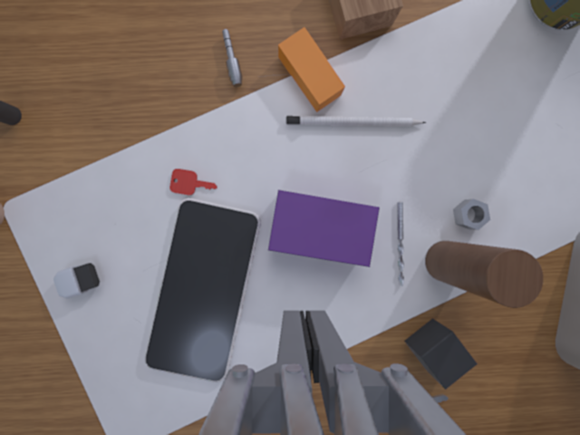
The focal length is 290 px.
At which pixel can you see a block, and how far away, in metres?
(323,228), 0.244 metres

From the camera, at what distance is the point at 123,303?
0.904 feet

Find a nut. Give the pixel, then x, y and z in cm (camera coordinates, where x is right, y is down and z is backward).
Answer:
(478, 214), at (18.1, -0.3, -28.1)

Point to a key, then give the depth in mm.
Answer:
[188, 182], 275 mm

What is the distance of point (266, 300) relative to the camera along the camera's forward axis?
28.0cm

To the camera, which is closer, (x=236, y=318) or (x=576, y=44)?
(x=236, y=318)

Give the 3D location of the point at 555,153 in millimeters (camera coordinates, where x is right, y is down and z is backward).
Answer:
(262, -63, -290)

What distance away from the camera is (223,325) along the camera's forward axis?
27.0 cm

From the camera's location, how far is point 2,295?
0.27m

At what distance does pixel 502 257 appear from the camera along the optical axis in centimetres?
20.0

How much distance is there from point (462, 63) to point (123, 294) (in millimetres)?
394

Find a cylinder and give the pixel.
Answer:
(487, 271)

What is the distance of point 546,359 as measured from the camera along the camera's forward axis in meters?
0.29

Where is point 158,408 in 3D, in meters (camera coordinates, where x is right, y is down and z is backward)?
(-0.124, 0.179, -0.276)

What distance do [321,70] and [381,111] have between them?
7.0 cm

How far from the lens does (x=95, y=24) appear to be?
0.912 feet

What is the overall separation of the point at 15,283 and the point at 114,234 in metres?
0.10

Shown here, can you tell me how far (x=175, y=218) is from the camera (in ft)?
0.89

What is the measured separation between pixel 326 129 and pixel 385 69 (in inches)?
3.24

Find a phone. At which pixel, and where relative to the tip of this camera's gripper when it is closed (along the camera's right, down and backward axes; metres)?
[202,290], offset (-0.087, 0.014, -0.123)
